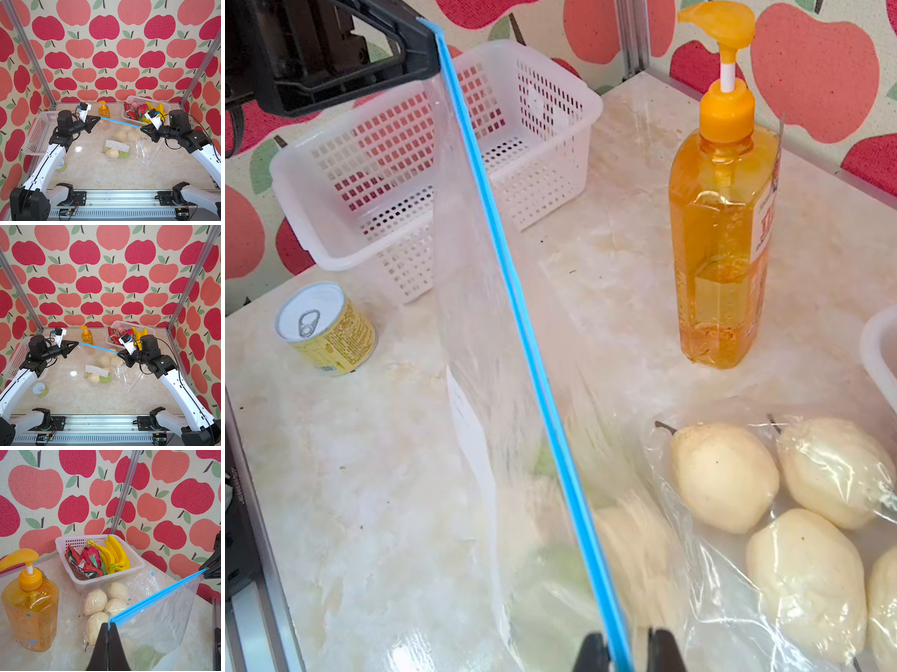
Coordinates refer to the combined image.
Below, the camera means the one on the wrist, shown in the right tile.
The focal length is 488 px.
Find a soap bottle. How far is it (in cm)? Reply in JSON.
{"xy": [726, 242], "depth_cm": 35.3}
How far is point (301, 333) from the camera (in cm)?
49.5
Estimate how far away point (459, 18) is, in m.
0.637
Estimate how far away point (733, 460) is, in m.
0.352
